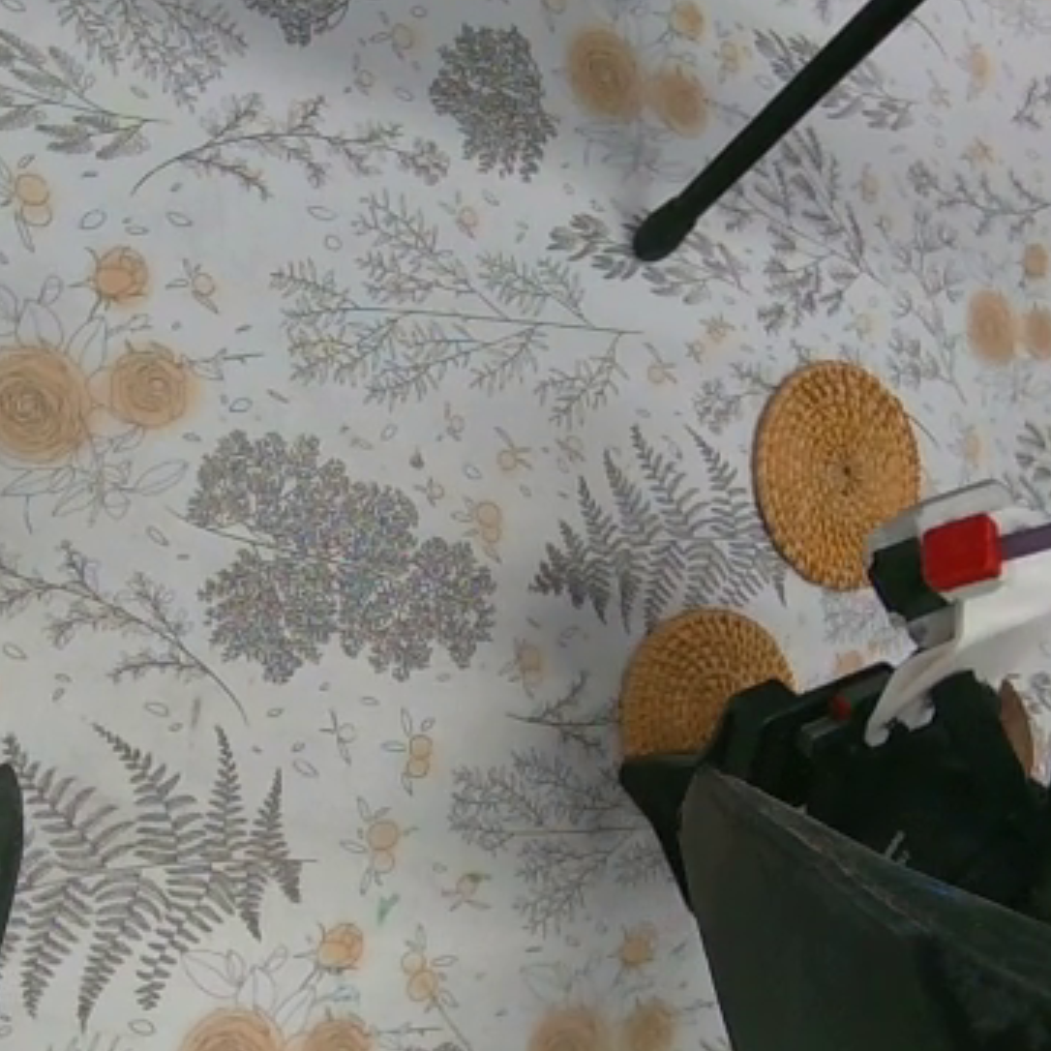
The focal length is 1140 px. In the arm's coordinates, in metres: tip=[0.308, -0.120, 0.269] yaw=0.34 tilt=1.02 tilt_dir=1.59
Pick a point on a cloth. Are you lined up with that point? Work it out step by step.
Cloth: pixel (132, 375)
Going straight down, the gripper lands at: (1, 758)
Offset right in the image ≈ 0.039 m
Offset up in the image ≈ 0.131 m
Image right, in the arm's axes = (cos(yaw), sin(yaw)) = (cos(0.34), sin(0.34)) = (0.943, 0.333)
Image up, in the arm's axes = (-sin(yaw), cos(yaw)) = (-0.333, 0.943)
Move = offset right · image right + offset up · image up = 0.039 · (0.943, 0.333) + 0.131 · (-0.333, 0.943) = (-0.007, 0.137) m
Goal = tip + move = (0.308, -0.120) + (-0.007, 0.137) = (0.301, 0.017) m
Distance to move = √((-0.007)² + 0.137²) = 0.137 m
Lined up (within 0.02 m)? 0.137 ≥ 0.02, so no
